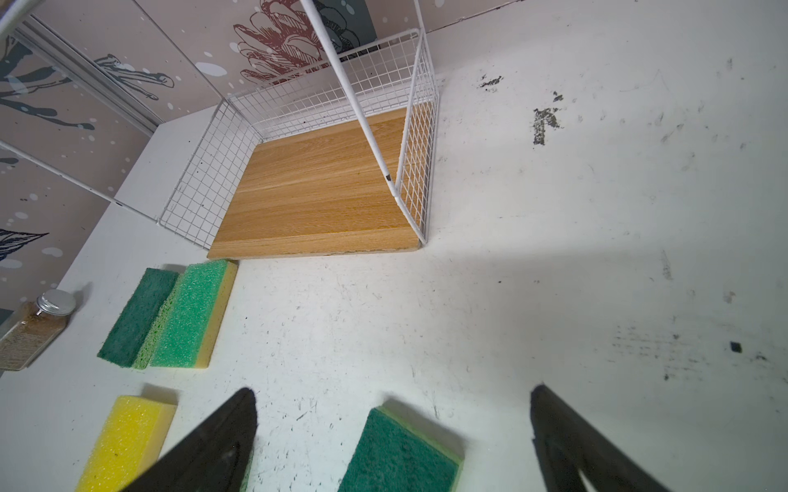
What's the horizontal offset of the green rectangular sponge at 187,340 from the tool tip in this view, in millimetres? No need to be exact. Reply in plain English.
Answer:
From here, 225 mm to the left.
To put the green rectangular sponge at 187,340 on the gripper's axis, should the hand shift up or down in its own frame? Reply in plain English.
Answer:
Go down.
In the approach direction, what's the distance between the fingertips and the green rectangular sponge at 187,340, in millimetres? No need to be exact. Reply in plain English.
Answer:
About 168 mm.
